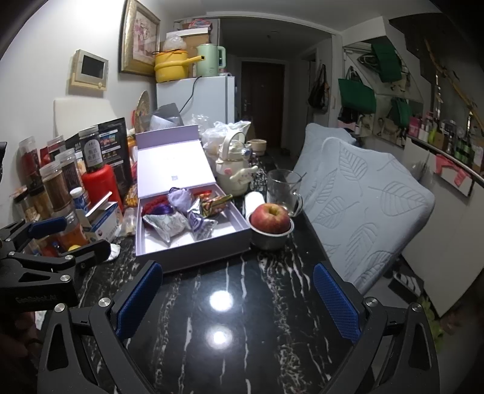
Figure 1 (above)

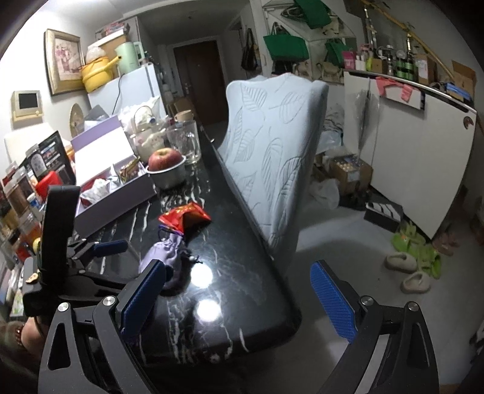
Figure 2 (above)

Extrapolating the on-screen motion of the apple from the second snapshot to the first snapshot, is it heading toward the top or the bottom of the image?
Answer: The bottom.
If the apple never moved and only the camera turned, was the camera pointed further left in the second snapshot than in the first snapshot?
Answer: No.
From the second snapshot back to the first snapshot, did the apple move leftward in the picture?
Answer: No.
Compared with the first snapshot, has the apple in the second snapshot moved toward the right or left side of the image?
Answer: Left.
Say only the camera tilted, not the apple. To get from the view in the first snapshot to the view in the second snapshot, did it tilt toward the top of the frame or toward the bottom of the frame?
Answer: Toward the bottom of the frame.
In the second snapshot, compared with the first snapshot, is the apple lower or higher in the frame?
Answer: Higher.
